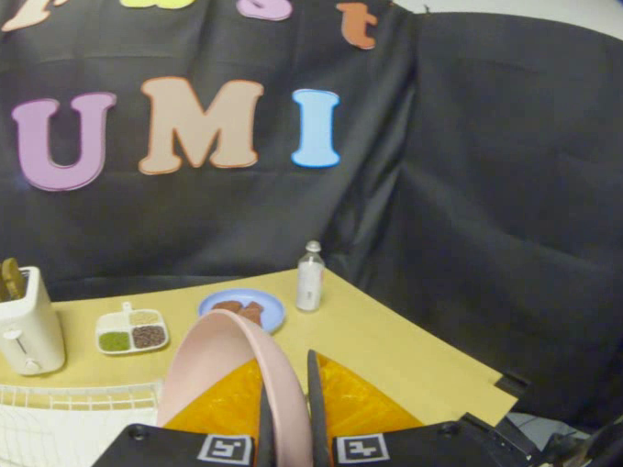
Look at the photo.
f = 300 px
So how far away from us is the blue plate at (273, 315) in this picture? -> Estimated at 68.1 centimeters.
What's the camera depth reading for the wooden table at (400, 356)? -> It's 56.2 centimeters away.
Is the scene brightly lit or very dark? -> Brightly lit
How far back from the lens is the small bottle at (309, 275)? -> It's roughly 70.4 centimeters from the lens.
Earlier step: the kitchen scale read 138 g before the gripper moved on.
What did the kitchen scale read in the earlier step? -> 138 g
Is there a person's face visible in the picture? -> No, there isn't.
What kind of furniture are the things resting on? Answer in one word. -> Table
